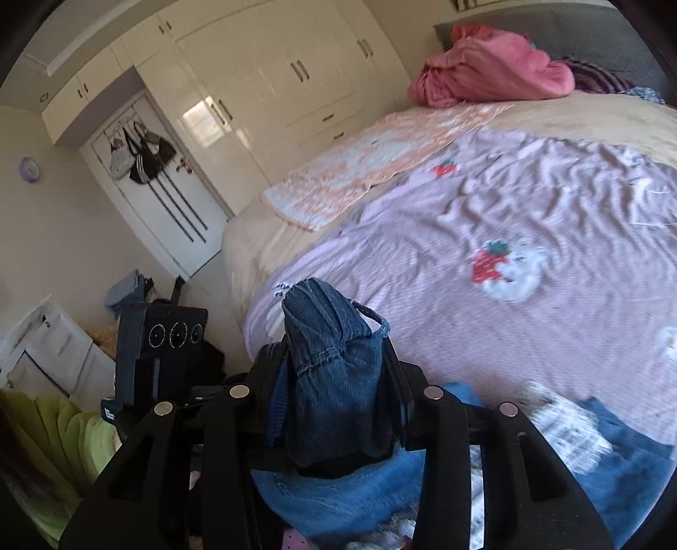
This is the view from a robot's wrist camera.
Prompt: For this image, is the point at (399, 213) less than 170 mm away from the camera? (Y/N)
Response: N

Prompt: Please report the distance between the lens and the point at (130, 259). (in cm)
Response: 192.0 cm

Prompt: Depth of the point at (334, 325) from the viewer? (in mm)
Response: 103 mm

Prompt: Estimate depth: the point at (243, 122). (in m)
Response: 1.785 m

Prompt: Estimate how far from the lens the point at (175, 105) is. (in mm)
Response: 1472 mm

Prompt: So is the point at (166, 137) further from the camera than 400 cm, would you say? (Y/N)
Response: N

